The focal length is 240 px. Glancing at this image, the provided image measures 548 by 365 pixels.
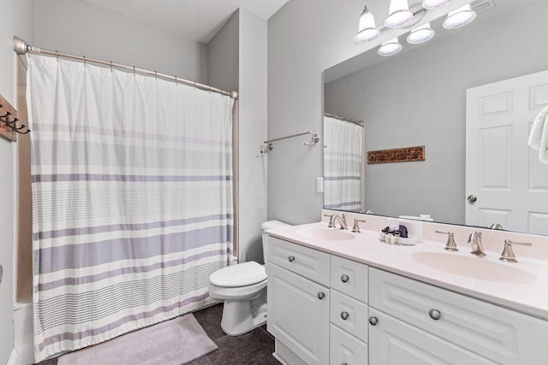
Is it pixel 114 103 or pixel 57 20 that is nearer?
pixel 114 103

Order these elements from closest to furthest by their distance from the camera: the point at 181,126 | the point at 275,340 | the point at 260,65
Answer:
1. the point at 275,340
2. the point at 181,126
3. the point at 260,65

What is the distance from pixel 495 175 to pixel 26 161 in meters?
2.68

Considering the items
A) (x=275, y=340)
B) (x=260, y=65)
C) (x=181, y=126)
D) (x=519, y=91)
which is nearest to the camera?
(x=519, y=91)

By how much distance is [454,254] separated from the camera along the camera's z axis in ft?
3.49

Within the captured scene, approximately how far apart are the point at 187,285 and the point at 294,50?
7.43 feet

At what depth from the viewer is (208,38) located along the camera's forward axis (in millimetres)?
2764

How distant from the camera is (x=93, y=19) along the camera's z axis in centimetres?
222

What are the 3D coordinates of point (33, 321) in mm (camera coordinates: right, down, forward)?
(-1458, 847, 1447)

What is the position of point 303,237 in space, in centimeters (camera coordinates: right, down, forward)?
(18, 32, 141)

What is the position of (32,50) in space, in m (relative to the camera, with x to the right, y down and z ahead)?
(-1.47, -0.81, 1.46)

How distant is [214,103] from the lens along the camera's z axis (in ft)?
7.14

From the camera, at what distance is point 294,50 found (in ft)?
7.00

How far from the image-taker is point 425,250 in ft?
3.67

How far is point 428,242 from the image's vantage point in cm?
127

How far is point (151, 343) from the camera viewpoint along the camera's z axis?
5.44 ft

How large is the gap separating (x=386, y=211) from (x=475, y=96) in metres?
0.74

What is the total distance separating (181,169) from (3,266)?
1.14 meters

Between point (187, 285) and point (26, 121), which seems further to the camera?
point (187, 285)

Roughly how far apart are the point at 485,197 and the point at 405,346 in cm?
79

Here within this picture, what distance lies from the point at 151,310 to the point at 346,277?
5.31 feet

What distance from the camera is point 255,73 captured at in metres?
2.38
